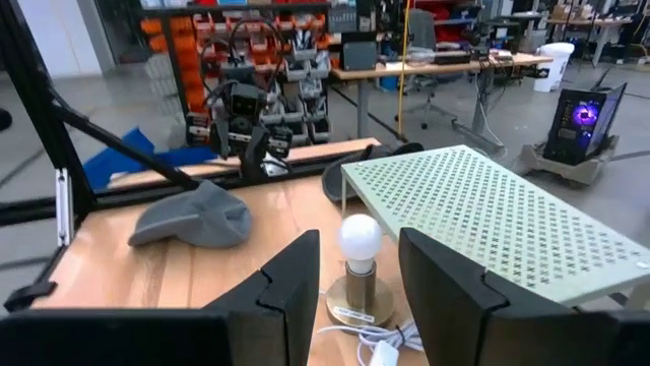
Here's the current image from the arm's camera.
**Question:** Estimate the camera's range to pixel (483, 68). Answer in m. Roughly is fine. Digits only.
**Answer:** 2.5

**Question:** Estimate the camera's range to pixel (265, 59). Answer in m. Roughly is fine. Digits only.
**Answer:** 2.3

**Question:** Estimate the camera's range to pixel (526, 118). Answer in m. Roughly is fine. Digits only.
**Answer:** 3.8

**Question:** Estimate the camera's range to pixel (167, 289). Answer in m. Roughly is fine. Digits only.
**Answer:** 0.5

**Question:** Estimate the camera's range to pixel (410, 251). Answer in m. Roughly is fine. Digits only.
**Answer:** 0.1

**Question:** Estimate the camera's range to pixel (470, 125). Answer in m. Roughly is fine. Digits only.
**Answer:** 3.6

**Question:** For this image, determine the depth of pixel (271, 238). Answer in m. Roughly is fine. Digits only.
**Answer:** 0.6

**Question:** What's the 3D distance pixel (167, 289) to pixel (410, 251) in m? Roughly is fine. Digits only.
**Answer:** 0.5

